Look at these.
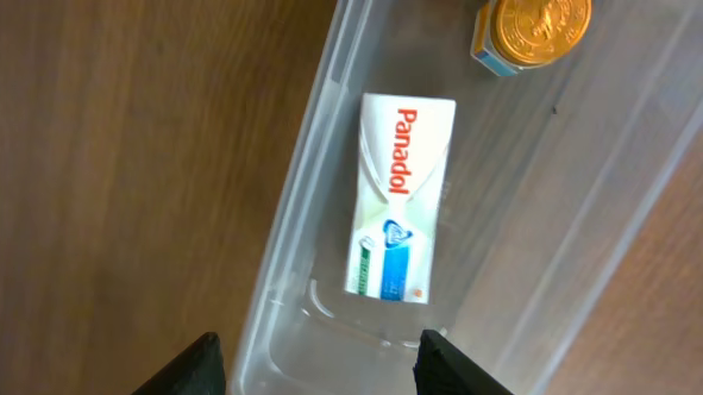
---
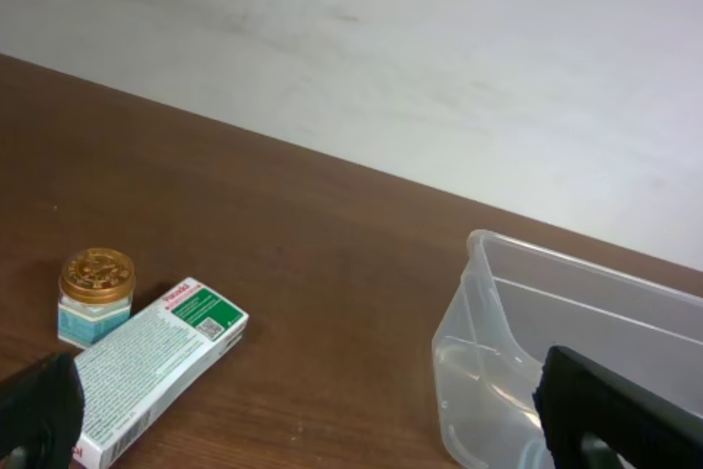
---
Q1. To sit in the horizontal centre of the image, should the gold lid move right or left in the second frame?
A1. Right

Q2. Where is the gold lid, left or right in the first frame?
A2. Right

